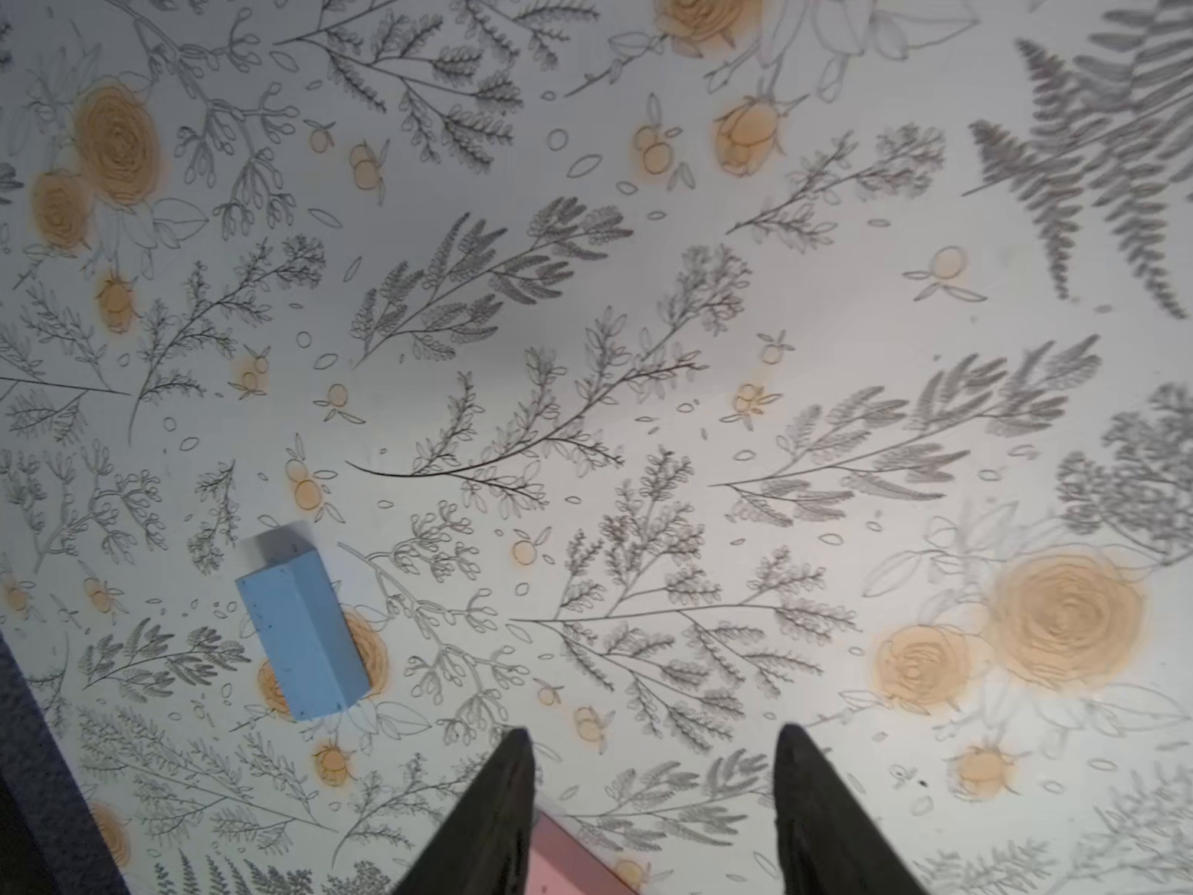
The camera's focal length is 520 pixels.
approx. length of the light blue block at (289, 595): 0.06 m
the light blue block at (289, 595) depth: 0.20 m
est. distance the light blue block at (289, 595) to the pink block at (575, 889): 0.15 m
